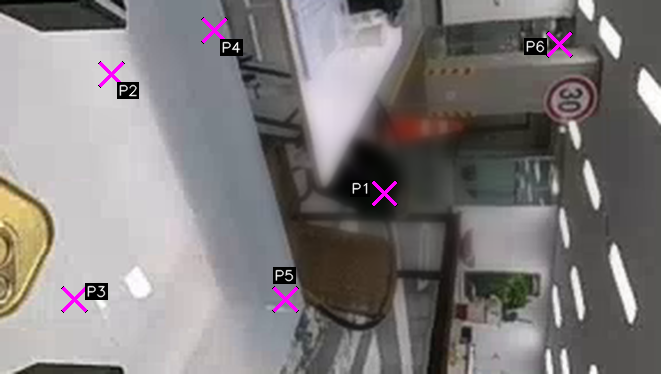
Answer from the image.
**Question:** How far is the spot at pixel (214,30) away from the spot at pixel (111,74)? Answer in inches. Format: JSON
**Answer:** {"estimate_in": 3.1}

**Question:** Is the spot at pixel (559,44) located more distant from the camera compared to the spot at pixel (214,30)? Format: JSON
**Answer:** {"estimate": true}

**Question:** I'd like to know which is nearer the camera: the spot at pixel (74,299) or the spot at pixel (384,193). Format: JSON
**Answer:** {"estimate": "spot at pixel (74,299)"}

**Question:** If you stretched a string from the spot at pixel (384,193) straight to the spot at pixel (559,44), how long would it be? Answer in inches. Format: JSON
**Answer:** {"estimate_in": 299.7}

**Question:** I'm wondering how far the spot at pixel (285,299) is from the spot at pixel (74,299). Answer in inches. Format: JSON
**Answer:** {"estimate_in": 7.6}

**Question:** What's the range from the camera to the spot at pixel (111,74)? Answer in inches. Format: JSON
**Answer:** {"estimate_in": 14.0}

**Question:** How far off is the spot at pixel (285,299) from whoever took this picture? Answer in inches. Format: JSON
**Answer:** {"estimate_in": 18.4}

